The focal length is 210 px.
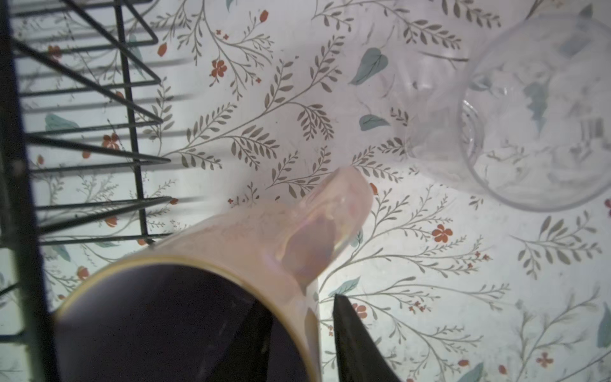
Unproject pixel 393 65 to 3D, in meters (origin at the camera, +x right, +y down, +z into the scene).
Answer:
(0.068, -0.086, 0.161)

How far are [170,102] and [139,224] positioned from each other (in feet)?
0.326

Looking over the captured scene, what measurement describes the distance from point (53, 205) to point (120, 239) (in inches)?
2.51

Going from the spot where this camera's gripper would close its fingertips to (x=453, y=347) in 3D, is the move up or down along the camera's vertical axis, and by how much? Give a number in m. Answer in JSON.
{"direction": "down", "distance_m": 0.073}

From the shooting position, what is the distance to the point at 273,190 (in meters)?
0.173

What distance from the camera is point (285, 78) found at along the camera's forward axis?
16.6cm

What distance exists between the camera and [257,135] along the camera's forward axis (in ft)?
0.558

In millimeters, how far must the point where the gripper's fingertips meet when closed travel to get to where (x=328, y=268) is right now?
84

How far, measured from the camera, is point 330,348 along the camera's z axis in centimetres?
17.9

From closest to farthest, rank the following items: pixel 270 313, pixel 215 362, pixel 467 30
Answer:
1. pixel 270 313
2. pixel 215 362
3. pixel 467 30

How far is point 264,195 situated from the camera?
17.3 centimetres

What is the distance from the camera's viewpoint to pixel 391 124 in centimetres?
16.4

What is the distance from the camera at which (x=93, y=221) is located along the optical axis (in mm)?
182

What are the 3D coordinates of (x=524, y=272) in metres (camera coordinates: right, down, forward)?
(0.173, 0.064, 0.167)

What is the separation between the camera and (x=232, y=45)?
0.546 ft

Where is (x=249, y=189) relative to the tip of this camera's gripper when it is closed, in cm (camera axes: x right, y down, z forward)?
(-4.3, -4.8, 7.9)

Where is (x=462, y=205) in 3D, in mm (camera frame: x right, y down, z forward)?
(124, 15, 166)

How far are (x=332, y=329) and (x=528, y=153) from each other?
0.200 m

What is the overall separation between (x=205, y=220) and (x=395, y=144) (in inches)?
6.35

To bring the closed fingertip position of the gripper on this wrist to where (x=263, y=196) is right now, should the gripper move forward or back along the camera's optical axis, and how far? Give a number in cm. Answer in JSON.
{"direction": "forward", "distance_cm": 7.9}

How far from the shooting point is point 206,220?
170mm

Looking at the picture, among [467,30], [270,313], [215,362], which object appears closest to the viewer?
[270,313]

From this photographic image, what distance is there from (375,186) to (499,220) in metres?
0.099

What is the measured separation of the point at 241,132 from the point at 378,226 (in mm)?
130

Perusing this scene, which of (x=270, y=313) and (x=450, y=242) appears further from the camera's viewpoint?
(x=450, y=242)

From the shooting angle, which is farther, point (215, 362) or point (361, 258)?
point (361, 258)
